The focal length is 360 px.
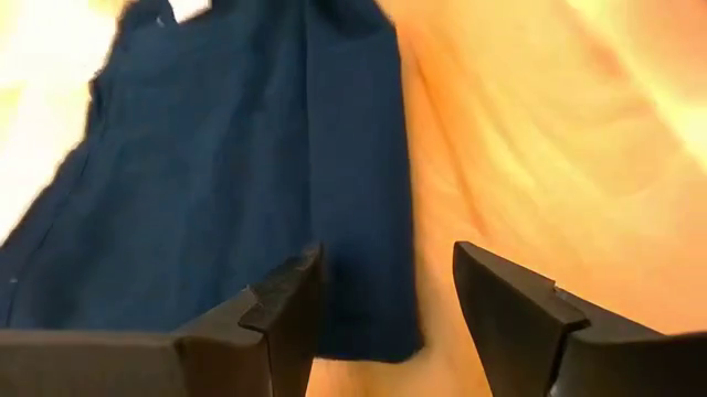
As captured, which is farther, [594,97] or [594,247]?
[594,97]

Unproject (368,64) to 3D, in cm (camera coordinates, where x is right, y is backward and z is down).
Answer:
(0.5, -16.4, -6.3)

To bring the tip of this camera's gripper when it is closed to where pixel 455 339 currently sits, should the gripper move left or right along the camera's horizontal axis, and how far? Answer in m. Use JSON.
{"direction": "right", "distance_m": 0.021}

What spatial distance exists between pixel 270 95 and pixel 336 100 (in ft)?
0.129

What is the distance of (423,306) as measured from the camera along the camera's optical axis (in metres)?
0.121

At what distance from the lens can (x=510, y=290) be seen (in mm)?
74

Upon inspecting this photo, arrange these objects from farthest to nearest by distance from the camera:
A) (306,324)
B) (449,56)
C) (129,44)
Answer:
(129,44), (449,56), (306,324)

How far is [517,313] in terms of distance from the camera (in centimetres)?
7.2

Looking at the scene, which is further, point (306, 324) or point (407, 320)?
point (407, 320)

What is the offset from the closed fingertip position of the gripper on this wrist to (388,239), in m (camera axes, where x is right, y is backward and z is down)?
(0.001, -0.020, -0.006)

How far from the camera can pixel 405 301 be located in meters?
0.120

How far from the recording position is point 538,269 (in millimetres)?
115

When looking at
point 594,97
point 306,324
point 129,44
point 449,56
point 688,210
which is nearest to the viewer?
point 306,324

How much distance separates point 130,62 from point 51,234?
0.111 meters

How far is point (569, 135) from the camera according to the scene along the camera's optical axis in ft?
0.435

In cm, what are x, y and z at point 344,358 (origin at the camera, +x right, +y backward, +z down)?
(-0.4, -11.9, 5.2)

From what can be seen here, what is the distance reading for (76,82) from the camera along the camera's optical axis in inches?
9.39

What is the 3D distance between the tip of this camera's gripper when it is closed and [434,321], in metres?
0.027

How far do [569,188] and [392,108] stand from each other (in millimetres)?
74

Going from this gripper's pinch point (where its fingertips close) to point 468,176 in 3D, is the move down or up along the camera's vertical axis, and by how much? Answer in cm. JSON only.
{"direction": "up", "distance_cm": 2.9}

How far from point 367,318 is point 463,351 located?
32 mm

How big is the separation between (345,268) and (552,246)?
0.231 ft

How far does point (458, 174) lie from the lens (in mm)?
138

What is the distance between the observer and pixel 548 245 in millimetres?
118

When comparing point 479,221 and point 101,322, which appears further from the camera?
point 101,322

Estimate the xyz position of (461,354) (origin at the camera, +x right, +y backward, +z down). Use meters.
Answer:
(0.033, -0.111, 0.047)

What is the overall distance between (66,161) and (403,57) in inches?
7.85
